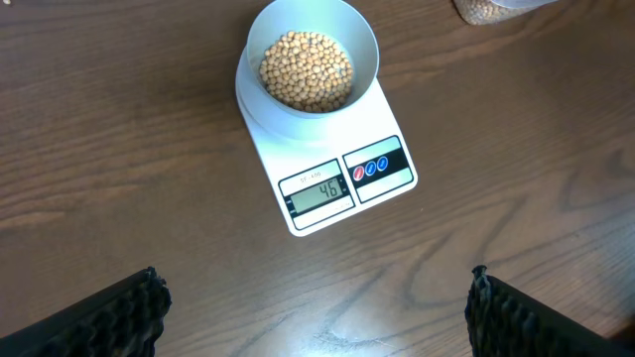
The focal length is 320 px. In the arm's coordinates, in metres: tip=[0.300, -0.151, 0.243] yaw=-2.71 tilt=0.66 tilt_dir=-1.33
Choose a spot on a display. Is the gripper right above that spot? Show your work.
Display: at (324, 191)
Going straight down, the gripper lands at: (283, 255)
Error right in the picture ~ 0.040 m
Error up in the picture ~ 0.066 m
Picture right, in the arm's axes = (cos(yaw), sin(yaw)) = (cos(-2.71), sin(-2.71)) = (-0.908, -0.418)
Picture up, in the arm's axes = (-sin(yaw), cos(yaw)) = (0.418, -0.908)
Move = error right * picture right + error up * picture up = 0.040 * (-0.908, -0.418) + 0.066 * (0.418, -0.908) = (-0.009, -0.077) m
Goal = tip + move = (0.300, -0.151) + (-0.009, -0.077) = (0.291, -0.228) m
Length of the move = sqrt((-0.009)**2 + (-0.077)**2) = 0.078 m
Lined up (within 0.02 m)? 0.078 >= 0.02, so no
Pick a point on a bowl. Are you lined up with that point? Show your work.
Bowl: at (329, 18)
Going straight down, the gripper lands at: (283, 255)
Error right in the picture ~ 0.035 m
Error up in the picture ~ 0.231 m
Picture right, in the arm's axes = (cos(yaw), sin(yaw)) = (cos(-2.71), sin(-2.71)) = (-0.908, -0.418)
Picture up, in the arm's axes = (-sin(yaw), cos(yaw)) = (0.418, -0.908)
Move = error right * picture right + error up * picture up = 0.035 * (-0.908, -0.418) + 0.231 * (0.418, -0.908) = (0.065, -0.224) m
Goal = tip + move = (0.300, -0.151) + (0.065, -0.224) = (0.365, -0.375) m
Length of the move = sqrt(0.065**2 + (-0.224)**2) = 0.233 m
Lined up (within 0.02 m)? 0.233 >= 0.02, so no
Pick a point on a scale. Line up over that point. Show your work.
Scale: at (335, 159)
Going straight down, the gripper lands at: (283, 255)
Error right in the picture ~ 0.051 m
Error up in the picture ~ 0.101 m
Picture right, in the arm's axes = (cos(yaw), sin(yaw)) = (cos(-2.71), sin(-2.71)) = (-0.908, -0.418)
Picture up, in the arm's axes = (-sin(yaw), cos(yaw)) = (0.418, -0.908)
Move = error right * picture right + error up * picture up = 0.051 * (-0.908, -0.418) + 0.101 * (0.418, -0.908) = (-0.004, -0.113) m
Goal = tip + move = (0.300, -0.151) + (-0.004, -0.113) = (0.296, -0.264) m
Length of the move = sqrt((-0.004)**2 + (-0.113)**2) = 0.113 m
Lined up before moving (within 0.02 m)? 0.113 >= 0.02, so no
